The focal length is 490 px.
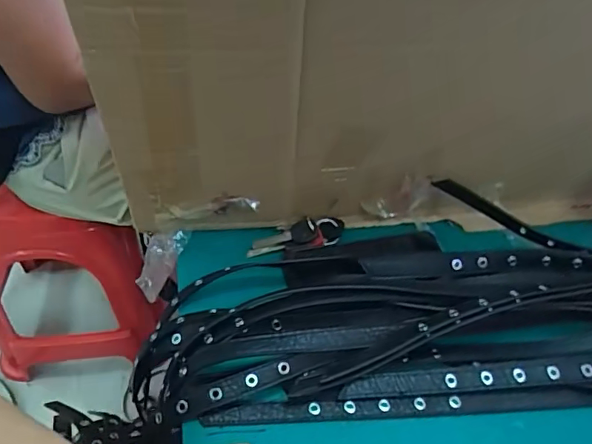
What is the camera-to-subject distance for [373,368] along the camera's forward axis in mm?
409

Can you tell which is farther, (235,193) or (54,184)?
(54,184)

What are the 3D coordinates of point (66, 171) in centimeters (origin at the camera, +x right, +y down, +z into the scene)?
(-35.2, -7.7, 75.0)

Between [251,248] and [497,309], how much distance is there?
0.805 ft

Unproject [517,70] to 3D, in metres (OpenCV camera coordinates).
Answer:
(0.190, -0.130, 0.425)

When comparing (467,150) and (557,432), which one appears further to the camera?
(467,150)

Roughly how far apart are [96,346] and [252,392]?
76.6 cm

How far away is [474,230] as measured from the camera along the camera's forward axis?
1.861ft

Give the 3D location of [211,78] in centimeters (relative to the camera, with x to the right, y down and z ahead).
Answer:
(-6.7, -11.3, 39.0)

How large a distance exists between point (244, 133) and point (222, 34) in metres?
0.094

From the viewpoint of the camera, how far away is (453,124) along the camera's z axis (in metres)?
0.463

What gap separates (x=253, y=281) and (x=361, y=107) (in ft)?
0.662

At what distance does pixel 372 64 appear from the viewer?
0.398 metres

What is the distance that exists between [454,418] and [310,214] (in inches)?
9.62

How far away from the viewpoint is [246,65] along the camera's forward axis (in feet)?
1.257

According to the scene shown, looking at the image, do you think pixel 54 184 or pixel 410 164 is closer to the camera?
pixel 410 164

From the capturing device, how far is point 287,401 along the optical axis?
0.402 m

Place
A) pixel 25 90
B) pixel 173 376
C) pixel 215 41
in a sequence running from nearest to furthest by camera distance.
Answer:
pixel 215 41
pixel 173 376
pixel 25 90

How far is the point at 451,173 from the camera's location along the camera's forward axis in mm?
513

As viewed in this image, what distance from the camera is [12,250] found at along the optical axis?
2.895 ft

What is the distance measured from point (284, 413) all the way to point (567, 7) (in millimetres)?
396

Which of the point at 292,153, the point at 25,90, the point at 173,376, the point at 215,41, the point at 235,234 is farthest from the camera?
the point at 25,90

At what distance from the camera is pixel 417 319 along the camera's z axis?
43.4 centimetres
